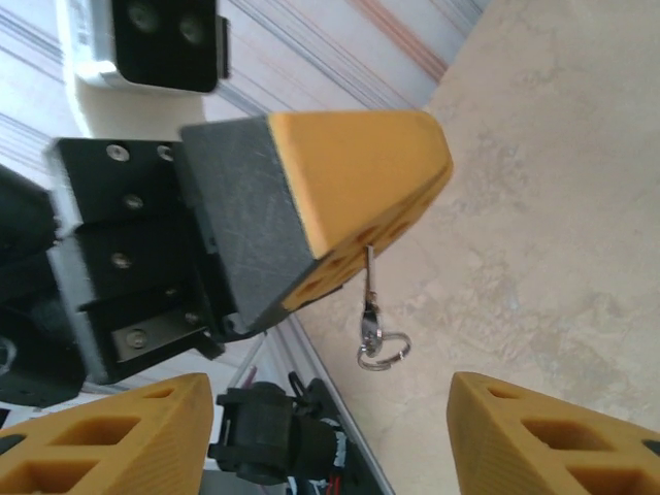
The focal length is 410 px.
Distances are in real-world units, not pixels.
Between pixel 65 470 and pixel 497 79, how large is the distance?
582mm

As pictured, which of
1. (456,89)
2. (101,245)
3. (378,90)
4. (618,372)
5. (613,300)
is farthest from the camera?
(378,90)

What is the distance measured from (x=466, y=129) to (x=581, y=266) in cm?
25.9

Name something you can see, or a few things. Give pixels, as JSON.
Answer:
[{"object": "thin metal key", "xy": [369, 295]}]

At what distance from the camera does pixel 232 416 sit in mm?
392

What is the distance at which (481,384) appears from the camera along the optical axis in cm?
8.4

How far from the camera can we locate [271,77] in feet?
1.986

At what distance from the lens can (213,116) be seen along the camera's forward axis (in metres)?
0.599

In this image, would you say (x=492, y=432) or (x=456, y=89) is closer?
(x=492, y=432)

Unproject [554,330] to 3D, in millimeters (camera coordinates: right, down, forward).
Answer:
(187, 70, 332)

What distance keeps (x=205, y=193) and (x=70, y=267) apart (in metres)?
0.042

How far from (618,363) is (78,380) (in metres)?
0.346

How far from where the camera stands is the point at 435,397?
0.397m

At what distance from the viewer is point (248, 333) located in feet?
0.392

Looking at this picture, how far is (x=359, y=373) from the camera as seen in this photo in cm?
49.9

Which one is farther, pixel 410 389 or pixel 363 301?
pixel 363 301

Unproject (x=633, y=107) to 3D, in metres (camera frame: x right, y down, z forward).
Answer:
(0.271, -0.121, 0.356)

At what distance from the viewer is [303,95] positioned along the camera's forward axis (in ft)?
2.070
